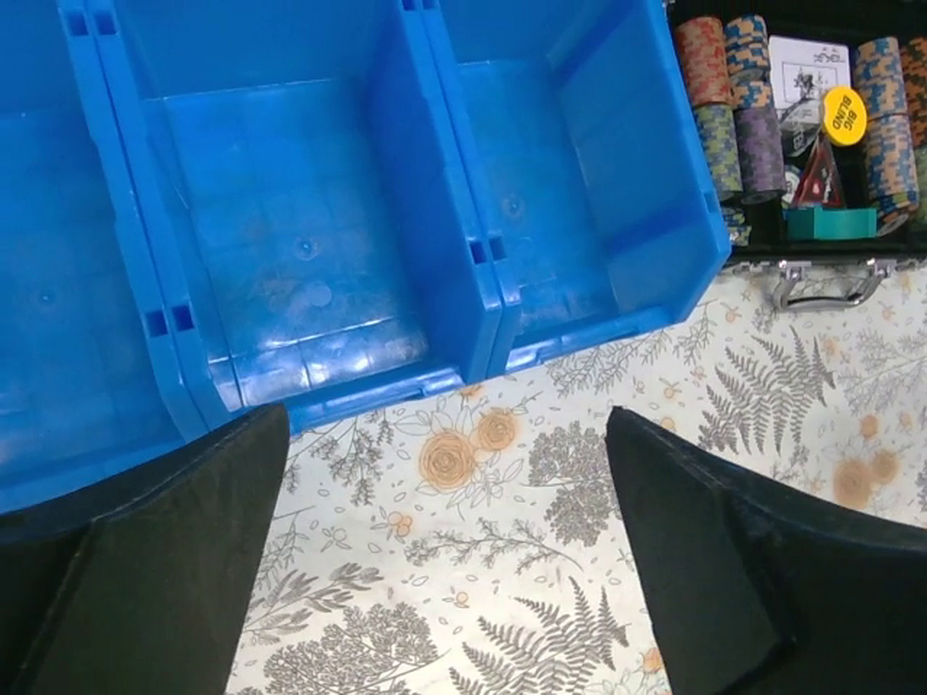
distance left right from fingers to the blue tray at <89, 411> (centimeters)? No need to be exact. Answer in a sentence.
To line the gripper up with the blue tray at <89, 411>, it needs to move 21 cm to the left.

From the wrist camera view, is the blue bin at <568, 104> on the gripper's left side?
no

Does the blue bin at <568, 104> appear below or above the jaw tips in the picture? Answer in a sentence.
In the picture, the blue bin at <568, 104> is above the jaw tips.

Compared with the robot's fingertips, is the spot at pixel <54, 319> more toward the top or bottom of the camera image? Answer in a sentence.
The spot at pixel <54, 319> is nearer the top of the camera image than the robot's fingertips.

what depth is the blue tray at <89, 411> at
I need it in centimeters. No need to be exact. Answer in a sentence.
Looking through the camera, the blue tray at <89, 411> is about 33 cm away.

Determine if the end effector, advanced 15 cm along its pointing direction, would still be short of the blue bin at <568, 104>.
yes

